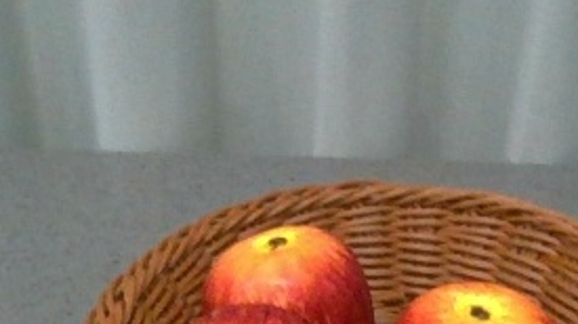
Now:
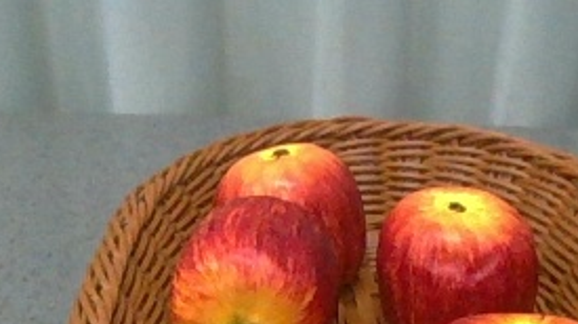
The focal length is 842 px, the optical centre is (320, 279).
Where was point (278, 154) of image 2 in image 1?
[274, 244]
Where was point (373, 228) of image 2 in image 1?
[382, 307]
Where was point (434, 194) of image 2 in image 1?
[453, 295]
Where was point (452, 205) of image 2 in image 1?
[474, 309]
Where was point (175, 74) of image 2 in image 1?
[166, 107]
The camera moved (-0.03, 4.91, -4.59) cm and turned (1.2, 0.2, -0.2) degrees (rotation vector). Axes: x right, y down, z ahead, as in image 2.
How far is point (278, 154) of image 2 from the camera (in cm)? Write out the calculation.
Same point in image 1: (274, 244)
Lens distortion: small
Without the rotation = (274, 244) rotated by (-1.2, -0.2, 0.2) degrees = (271, 261)
Parallax in y = 261 - 154 = 107 px
Pixels from centre = 261 - 279 = -18 px
Depth = (focal length × move down - pixels from centre × move ahead) / parallax = (842 × 4.91 - (-18) × (-4.59)) / 107 = (4134.22 - 82.62) / 107 = 4051.6 / 107 = 37.9 cm
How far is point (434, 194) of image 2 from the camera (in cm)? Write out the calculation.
Same point in image 1: (453, 295)
Lens distortion: small
Without the rotation = (453, 295) rotated by (-1.2, -0.2, 0.2) degrees = (450, 313)
Parallax in y = 313 - 194 = 119 px
Pixels from centre = 313 - 279 = 34 px
Depth = (focal length × move down - pixels from centre × move ahead) / parallax = (842 × 4.91 - 34 × (-4.59)) / 119 = (4134.22 - (-156.06)) / 119 = 4290.28 / 119 = 36.1 cm
